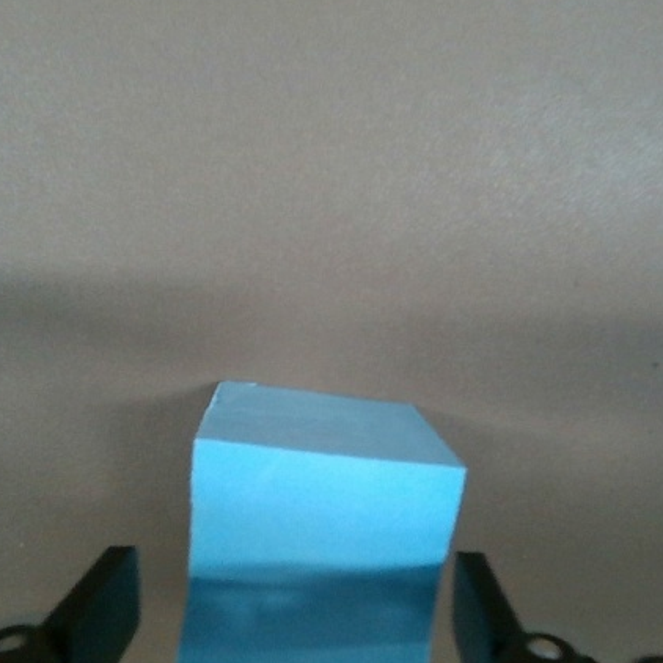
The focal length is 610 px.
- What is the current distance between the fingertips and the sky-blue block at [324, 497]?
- 4.4 cm
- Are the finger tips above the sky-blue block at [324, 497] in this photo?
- no
